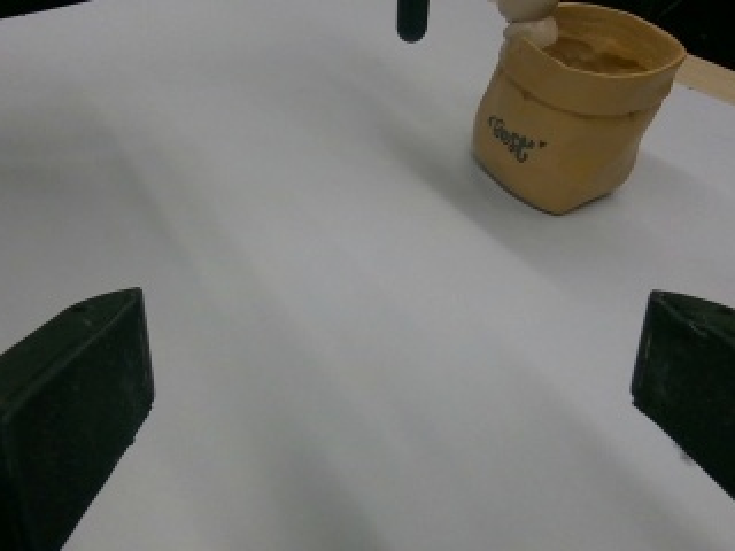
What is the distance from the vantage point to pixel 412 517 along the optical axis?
0.532 ft

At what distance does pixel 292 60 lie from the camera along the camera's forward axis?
1.239ft

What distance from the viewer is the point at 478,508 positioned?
0.540 feet

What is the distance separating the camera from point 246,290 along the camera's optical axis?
22.5cm

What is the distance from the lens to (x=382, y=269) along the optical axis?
23.5 centimetres

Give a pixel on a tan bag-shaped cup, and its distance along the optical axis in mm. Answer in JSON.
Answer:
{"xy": [573, 104], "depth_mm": 219}

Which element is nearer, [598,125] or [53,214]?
[598,125]

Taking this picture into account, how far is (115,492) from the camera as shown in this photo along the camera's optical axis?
0.165 metres

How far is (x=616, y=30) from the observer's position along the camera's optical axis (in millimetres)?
250

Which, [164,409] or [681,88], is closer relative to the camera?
[164,409]

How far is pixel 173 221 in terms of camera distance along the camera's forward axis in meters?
0.255

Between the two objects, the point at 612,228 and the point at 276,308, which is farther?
the point at 612,228

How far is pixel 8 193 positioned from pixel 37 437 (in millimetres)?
271

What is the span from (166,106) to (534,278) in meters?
0.262

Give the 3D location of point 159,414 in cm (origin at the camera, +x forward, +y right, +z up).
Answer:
(18.4, -7.8, -5.2)

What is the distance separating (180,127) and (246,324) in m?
0.169

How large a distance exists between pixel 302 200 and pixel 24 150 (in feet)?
0.595

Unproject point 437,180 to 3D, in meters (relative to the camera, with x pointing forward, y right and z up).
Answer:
(0.281, 0.039, 0.053)
